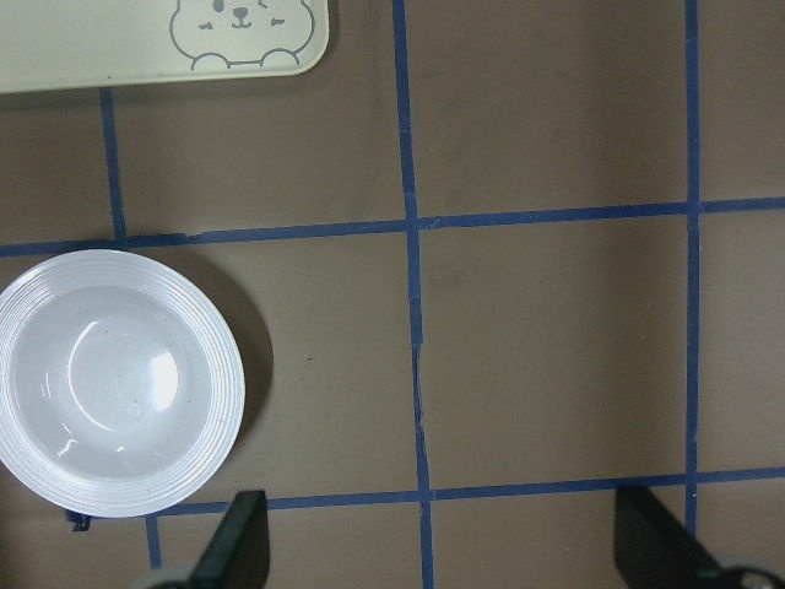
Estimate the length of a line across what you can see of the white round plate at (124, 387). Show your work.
True span ≈ 22.2 cm
Opposite edges: (122, 252), (122, 515)
Span in the image = 515 − 252 = 263 px
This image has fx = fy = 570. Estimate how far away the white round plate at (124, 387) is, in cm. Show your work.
Distance = focal length × true span ÷ span in the image = 570 × 22.2 ÷ 263 = 48.1 cm
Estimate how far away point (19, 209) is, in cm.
48.0
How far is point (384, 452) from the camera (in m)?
0.508
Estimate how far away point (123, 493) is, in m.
0.481
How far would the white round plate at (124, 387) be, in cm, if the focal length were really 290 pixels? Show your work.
Distance = focal length × true span ÷ span in the image = 290 × 22.2 ÷ 263 = 24.5 cm
